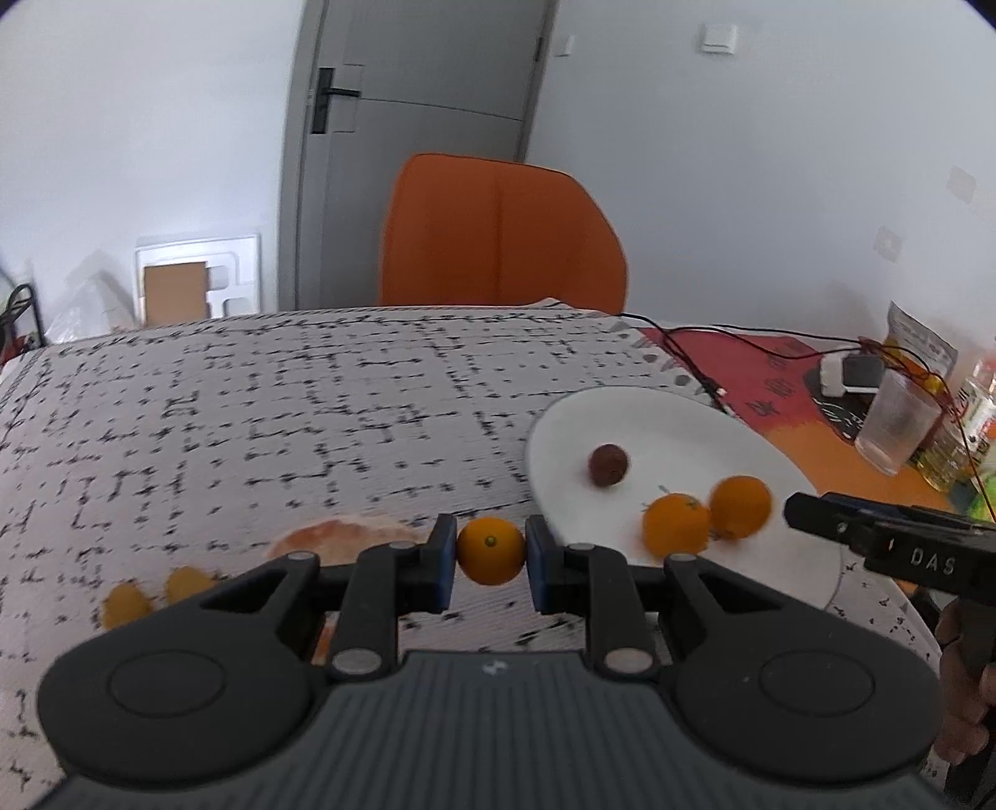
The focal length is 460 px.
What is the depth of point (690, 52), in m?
0.804
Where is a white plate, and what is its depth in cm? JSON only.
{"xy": [683, 445], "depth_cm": 30.8}
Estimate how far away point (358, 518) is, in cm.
20.7
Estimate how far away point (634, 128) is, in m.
1.048
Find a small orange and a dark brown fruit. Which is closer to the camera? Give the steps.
Small orange: pixel (489, 544), depth ~ 12.8 cm
Dark brown fruit: pixel (610, 462), depth ~ 26.5 cm
Comparison: 12.8 < 26.5
Closer to the camera: small orange
